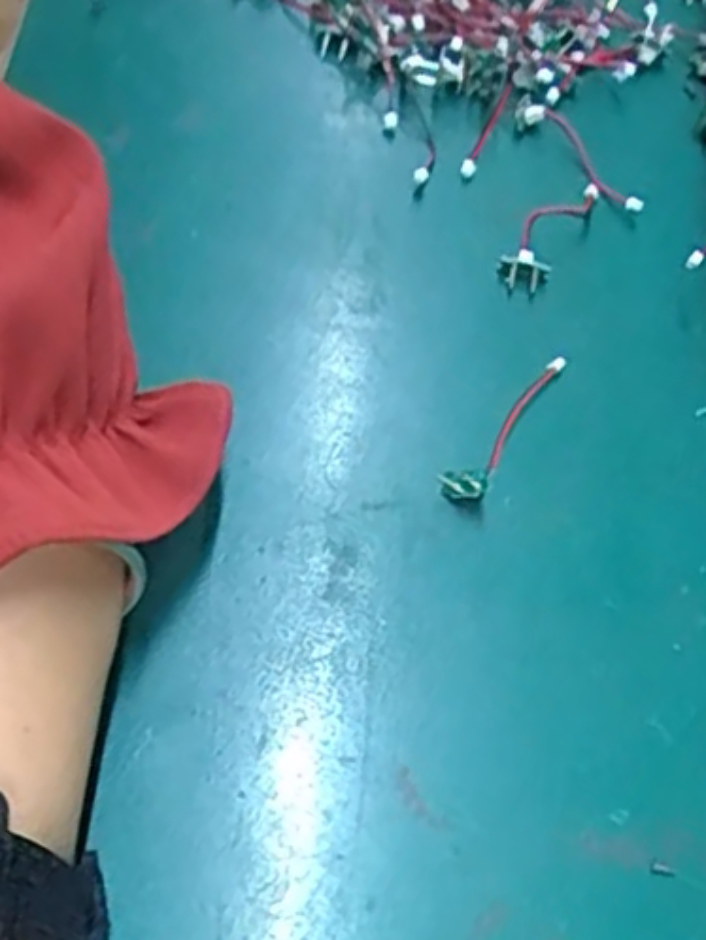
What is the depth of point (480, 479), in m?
0.309
